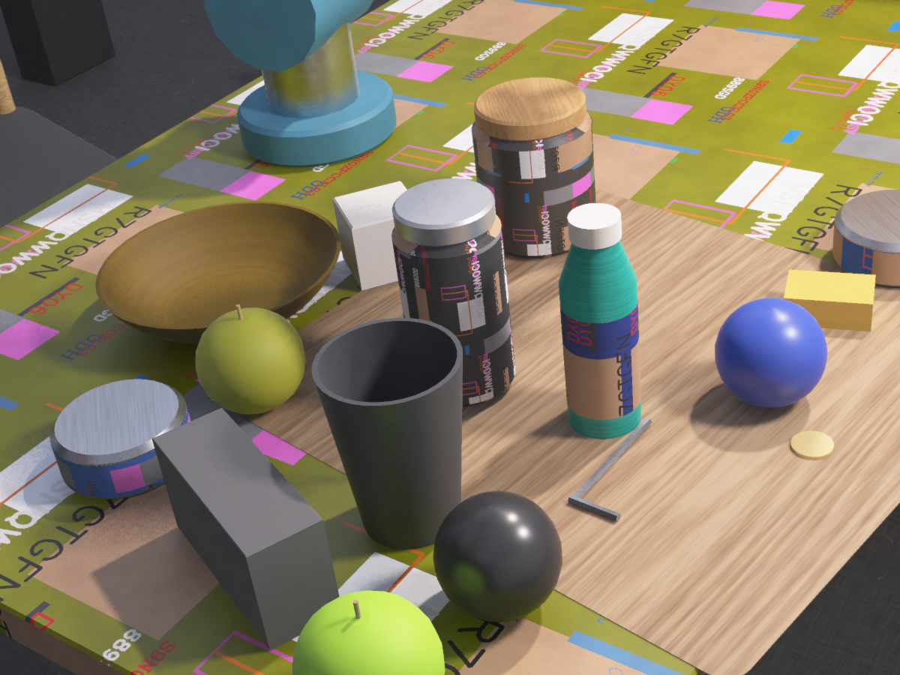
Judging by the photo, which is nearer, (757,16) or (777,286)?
(777,286)

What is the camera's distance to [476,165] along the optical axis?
0.981 m

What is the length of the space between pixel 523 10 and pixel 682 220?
496 millimetres

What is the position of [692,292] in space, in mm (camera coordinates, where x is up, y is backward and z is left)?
(31, -933, -170)

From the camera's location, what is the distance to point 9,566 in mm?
771

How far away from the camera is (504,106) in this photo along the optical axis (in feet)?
3.142

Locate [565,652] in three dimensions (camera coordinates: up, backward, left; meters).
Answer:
(-0.159, -0.672, -0.058)

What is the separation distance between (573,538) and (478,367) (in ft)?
0.457

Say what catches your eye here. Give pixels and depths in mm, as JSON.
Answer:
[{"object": "block", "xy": [368, 233], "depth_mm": 958}, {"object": "can", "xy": [115, 437], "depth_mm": 805}]

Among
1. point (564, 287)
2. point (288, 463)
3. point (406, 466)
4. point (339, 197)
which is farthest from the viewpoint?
point (339, 197)

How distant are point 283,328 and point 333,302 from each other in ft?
0.429

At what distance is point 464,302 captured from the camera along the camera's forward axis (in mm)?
801

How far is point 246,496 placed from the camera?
69.5cm

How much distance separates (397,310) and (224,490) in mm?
285

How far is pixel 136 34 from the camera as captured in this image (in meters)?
3.504

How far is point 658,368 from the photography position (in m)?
0.863

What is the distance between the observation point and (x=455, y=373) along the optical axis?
69.2 centimetres

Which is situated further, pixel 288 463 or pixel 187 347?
pixel 187 347
